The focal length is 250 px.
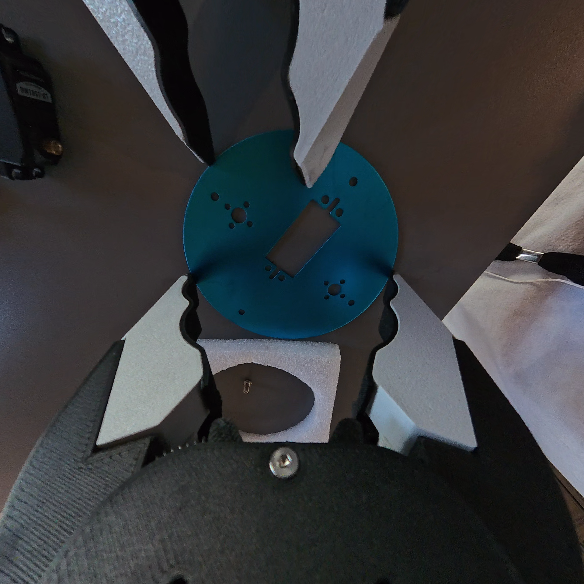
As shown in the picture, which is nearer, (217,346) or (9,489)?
(217,346)

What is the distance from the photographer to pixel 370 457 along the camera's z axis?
0.051 m

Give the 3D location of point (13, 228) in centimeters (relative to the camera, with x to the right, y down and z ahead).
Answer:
(-15.2, -3.5, 13.4)

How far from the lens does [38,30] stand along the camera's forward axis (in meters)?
0.098

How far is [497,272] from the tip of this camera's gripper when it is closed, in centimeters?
18.3

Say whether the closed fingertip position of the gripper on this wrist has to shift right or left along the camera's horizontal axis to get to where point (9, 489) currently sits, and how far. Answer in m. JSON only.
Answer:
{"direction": "left", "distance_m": 0.305}

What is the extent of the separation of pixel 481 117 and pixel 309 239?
0.310ft

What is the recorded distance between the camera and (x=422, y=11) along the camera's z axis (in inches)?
3.74

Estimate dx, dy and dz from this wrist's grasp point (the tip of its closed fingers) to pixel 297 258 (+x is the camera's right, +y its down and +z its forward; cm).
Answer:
(0.3, -0.5, -1.2)

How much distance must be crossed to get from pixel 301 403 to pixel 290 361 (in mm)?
61

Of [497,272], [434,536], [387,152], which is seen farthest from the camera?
[497,272]

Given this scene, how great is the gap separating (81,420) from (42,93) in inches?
5.19

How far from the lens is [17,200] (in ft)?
0.418

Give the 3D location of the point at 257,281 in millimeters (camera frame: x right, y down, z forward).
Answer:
(-20, -6, 146)

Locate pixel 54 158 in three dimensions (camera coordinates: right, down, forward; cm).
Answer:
(-11.0, -6.2, 11.3)

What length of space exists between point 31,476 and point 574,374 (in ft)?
0.897

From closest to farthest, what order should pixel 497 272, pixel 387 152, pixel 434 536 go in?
pixel 434 536 < pixel 387 152 < pixel 497 272

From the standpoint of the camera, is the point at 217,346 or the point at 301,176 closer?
the point at 301,176

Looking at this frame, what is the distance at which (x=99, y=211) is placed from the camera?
130 mm

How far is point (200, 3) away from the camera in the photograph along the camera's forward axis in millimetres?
94

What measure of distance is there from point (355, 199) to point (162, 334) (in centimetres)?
10.8

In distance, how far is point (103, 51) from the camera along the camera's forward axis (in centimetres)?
10.1

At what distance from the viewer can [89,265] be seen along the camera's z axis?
0.145 metres

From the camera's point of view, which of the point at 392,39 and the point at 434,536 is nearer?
the point at 434,536

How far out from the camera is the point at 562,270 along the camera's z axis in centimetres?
17.2

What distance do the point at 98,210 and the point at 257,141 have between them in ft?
0.303

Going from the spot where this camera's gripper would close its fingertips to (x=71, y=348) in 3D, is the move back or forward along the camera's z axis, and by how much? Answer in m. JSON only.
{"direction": "forward", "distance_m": 0.021}
